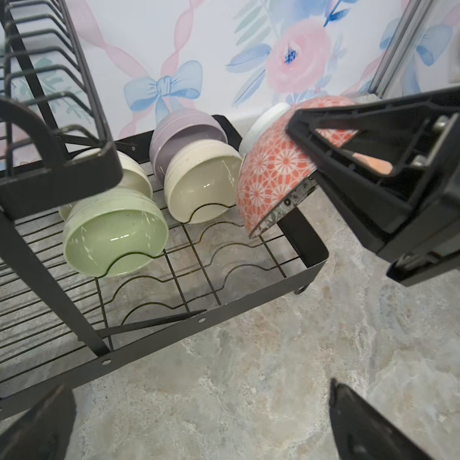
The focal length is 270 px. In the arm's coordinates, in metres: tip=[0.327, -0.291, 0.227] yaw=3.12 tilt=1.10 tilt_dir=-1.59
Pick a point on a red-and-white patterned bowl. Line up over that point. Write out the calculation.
Red-and-white patterned bowl: at (276, 183)
Where the gripper would land: (201, 432)
Offset right in the image ~ 0.044 m
Offset up in the image ~ 0.106 m
Image right, in the arm's axes = (cos(yaw), sin(yaw)) = (cos(3.12), sin(3.12)) = (-1.000, 0.022)
Image up, in the arm's axes = (-sin(yaw), cos(yaw)) = (-0.022, -1.000)
Move = offset right * image right + offset up * image up = 0.044 * (-1.000, 0.022) + 0.106 * (-0.022, -1.000) = (-0.046, -0.105) m
Goal = tip + move = (0.327, -0.291) + (-0.046, -0.105) = (0.281, -0.396) m
Length of the move = sqrt((-0.046)**2 + (-0.105)**2) = 0.115 m
Lined up before the move (within 0.02 m)? 0.115 >= 0.02, so no
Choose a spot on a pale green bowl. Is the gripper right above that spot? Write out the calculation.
Pale green bowl: at (96, 251)
Where the gripper would land: (201, 432)
Offset right in the image ~ -0.131 m
Offset up in the image ~ 0.171 m
Image right, in the arm's axes = (cos(yaw), sin(yaw)) = (cos(3.12), sin(3.12)) = (-1.000, 0.022)
Image up, in the arm's axes = (-sin(yaw), cos(yaw)) = (-0.022, -1.000)
Move = offset right * image right + offset up * image up = -0.131 * (-1.000, 0.022) + 0.171 * (-0.022, -1.000) = (0.127, -0.174) m
Goal = tip + move = (0.327, -0.291) + (0.127, -0.174) = (0.454, -0.465) m
Length of the move = sqrt(0.127**2 + (-0.174)**2) = 0.215 m
Lined up (within 0.02 m)? 0.215 >= 0.02, so no
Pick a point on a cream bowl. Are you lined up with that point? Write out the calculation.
Cream bowl: at (186, 191)
Where the gripper would land: (201, 432)
Offset right in the image ~ -0.023 m
Offset up in the image ~ 0.260 m
Image right, in the arm's axes = (cos(yaw), sin(yaw)) = (cos(3.12), sin(3.12)) = (-1.000, 0.022)
Image up, in the arm's axes = (-sin(yaw), cos(yaw)) = (-0.022, -1.000)
Move = offset right * image right + offset up * image up = -0.023 * (-1.000, 0.022) + 0.260 * (-0.022, -1.000) = (0.017, -0.261) m
Goal = tip + move = (0.327, -0.291) + (0.017, -0.261) = (0.344, -0.552) m
Length of the move = sqrt(0.017**2 + (-0.261)**2) = 0.262 m
Lined up (within 0.02 m)? 0.262 >= 0.02, so no
